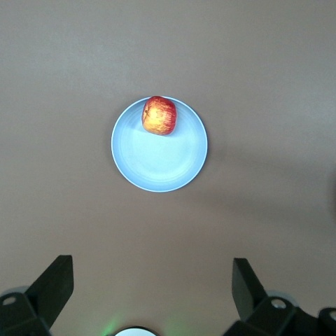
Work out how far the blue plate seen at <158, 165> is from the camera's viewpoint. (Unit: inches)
The camera is 23.4 in from the blue plate seen at <158, 165>.
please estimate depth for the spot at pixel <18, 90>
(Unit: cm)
The camera is 58.2 cm from the spot at pixel <18, 90>.
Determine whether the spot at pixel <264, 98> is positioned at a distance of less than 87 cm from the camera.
yes
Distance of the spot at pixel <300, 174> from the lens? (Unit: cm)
It's roughly 59.2 cm from the lens.
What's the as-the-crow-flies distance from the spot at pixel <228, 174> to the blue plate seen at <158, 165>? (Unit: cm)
Around 15.7 cm.
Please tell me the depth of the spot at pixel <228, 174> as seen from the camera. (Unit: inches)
23.6 in.
